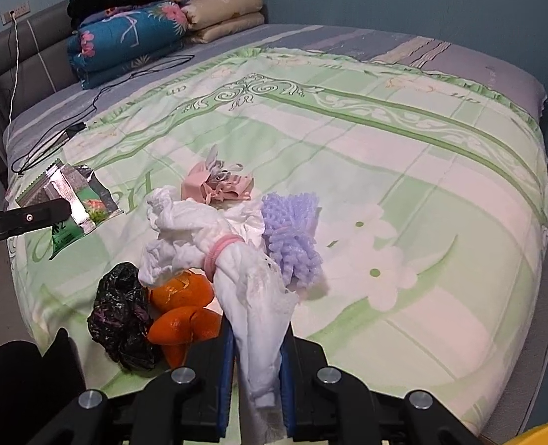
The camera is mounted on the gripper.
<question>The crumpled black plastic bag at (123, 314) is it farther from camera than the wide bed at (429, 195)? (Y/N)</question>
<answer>N</answer>
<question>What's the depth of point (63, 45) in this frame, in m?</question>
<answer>1.304</answer>
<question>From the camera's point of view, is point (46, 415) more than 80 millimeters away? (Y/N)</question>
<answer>Y</answer>
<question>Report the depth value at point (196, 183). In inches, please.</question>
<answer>13.3</answer>
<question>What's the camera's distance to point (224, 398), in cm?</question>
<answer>7.1</answer>
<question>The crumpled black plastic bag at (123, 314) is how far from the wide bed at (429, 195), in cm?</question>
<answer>31.6</answer>
